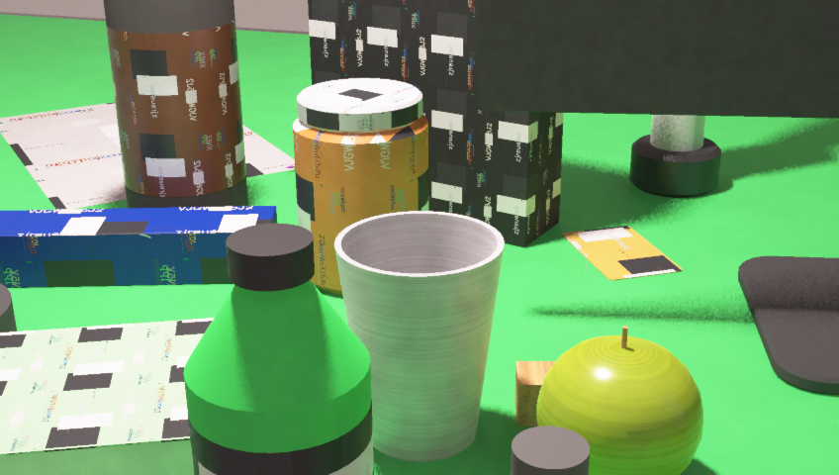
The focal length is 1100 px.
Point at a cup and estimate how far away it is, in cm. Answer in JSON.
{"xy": [421, 324], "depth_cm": 50.0}
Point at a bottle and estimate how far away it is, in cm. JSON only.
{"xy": [278, 369], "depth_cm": 37.2}
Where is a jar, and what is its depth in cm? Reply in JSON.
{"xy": [356, 160], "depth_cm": 67.1}
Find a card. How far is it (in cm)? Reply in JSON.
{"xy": [620, 252], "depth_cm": 77.3}
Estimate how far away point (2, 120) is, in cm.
109.6
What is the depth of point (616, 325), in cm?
67.2
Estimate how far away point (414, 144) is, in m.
0.685
